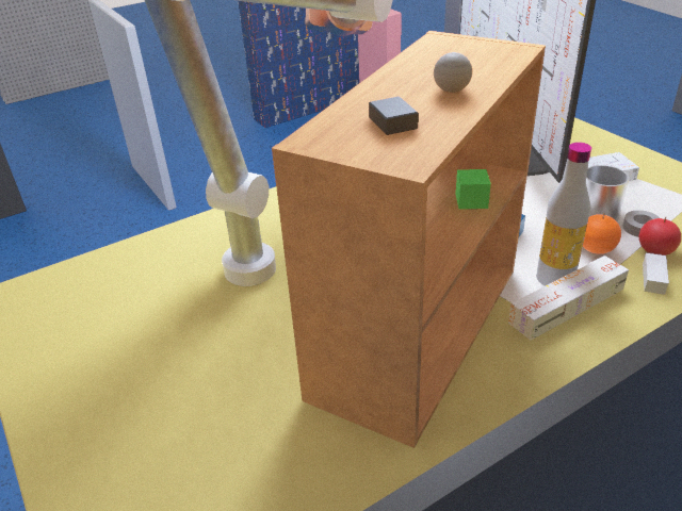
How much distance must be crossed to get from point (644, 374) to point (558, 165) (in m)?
0.65

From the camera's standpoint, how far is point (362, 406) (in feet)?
2.60

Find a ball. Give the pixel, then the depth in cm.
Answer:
[453,72], 69.8 cm

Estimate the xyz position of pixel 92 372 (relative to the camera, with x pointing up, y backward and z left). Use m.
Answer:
(-0.165, -0.918, 0.351)

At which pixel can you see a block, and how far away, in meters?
[393,115], 0.641 meters

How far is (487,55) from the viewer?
81.6 cm

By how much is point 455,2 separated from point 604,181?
65.03 inches

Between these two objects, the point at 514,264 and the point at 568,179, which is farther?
the point at 514,264

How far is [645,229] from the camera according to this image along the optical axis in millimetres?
1056

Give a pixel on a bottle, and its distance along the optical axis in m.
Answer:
(566, 218), 0.938 m

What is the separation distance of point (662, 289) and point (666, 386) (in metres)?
0.52

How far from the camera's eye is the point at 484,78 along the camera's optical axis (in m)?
0.76

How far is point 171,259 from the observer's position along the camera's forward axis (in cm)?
112.8

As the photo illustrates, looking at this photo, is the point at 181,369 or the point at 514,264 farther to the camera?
the point at 514,264

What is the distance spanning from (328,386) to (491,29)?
860mm

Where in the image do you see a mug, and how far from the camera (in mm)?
[606,194], 1112 mm

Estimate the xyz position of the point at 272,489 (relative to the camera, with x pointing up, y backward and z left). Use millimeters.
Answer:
(-271, -753, 80)

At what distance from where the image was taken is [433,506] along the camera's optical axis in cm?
39.5

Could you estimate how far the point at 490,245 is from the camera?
1037 mm

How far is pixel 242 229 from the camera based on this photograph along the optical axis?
3.309 ft

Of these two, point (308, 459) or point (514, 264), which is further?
point (514, 264)
